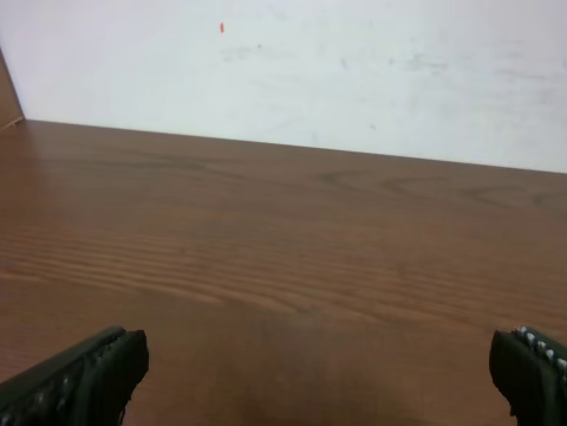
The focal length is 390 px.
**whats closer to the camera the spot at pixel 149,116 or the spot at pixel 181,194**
the spot at pixel 181,194

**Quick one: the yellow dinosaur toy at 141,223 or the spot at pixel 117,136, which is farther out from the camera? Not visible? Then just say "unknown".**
unknown

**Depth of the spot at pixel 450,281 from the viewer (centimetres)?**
35.5 centimeters

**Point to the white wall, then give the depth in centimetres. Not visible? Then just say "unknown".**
391,72, 53.5 centimeters

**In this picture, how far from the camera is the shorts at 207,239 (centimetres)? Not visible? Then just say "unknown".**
unknown

